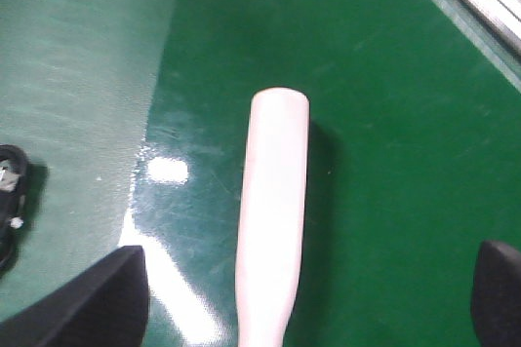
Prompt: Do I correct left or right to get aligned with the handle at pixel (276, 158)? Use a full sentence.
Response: For alignment with the handle at pixel (276, 158), the direction of travel is left.

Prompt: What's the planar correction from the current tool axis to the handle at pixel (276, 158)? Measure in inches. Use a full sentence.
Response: To center the handle at pixel (276, 158) on the tool axis, the gripper moves 0.8 in to the left and 1.4 in down.

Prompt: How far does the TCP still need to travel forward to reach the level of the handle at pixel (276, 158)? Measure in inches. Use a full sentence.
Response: The forward offset of the handle at pixel (276, 158) from the gripper's fingertips along the approach axis is 6.9 in.

